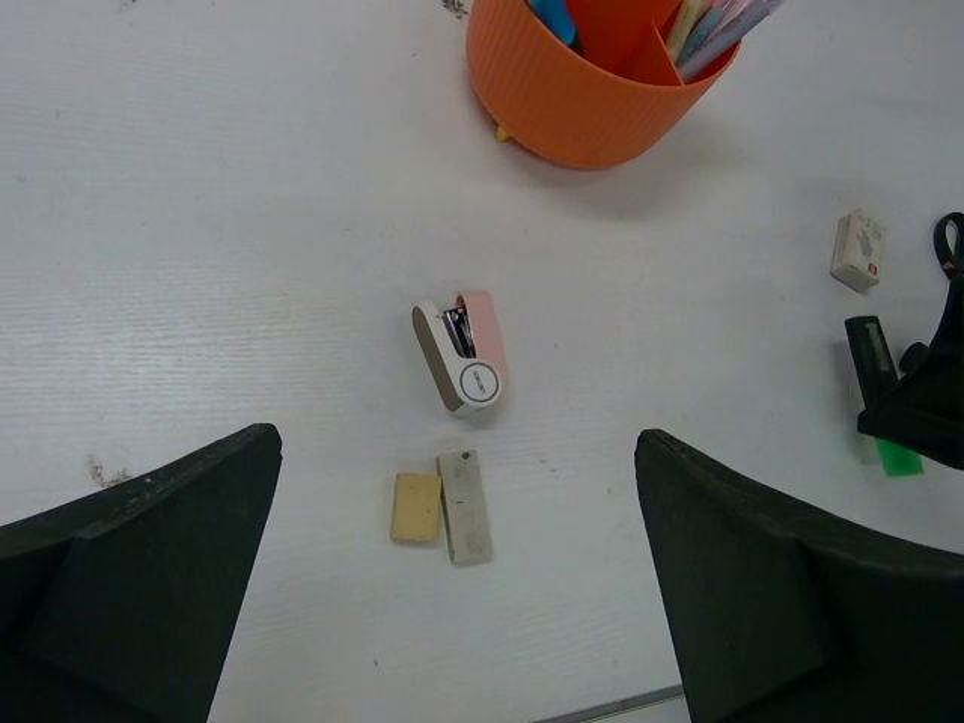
How much more must the gripper move forward for its fingers to be level with the pale eraser @ [862, 237]?
About 266 mm.

left or right for the orange organiser @ [591, 112]
Should be right.

Sideways move to line up with the yellow-tan eraser @ [416, 490], please.
Roughly 24 mm to the left for the yellow-tan eraser @ [416, 490].

Ignoring left-right and up-down, how far ahead of the fingers along the tool axis is the orange organiser @ [591, 112]?
225 mm along the approach axis.

Estimate how much forward motion is left before the fingertips come level with the yellow-tan eraser @ [416, 490].
56 mm or so.

